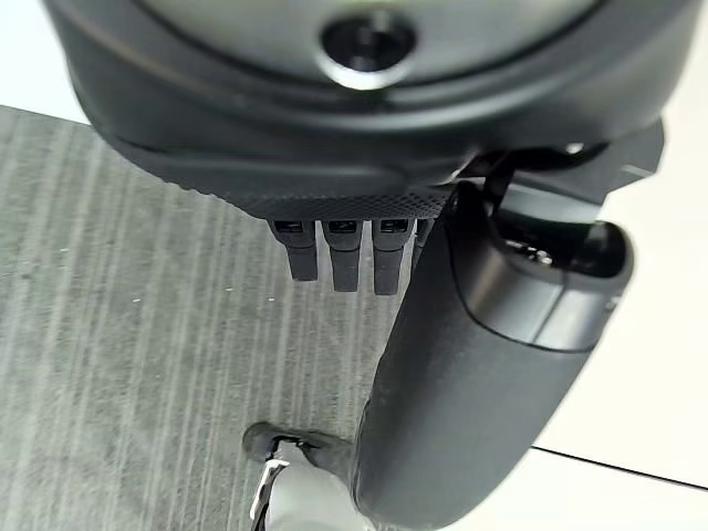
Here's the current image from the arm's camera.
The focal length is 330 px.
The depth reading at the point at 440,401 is 6.1 cm.
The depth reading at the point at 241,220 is 52.4 cm.
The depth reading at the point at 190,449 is 46.0 cm.
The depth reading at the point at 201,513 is 45.3 cm.
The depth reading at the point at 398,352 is 6.7 cm.
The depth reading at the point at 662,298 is 26.5 cm.
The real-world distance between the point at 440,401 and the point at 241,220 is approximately 52.3 cm.
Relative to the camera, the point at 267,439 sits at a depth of 48.5 cm.
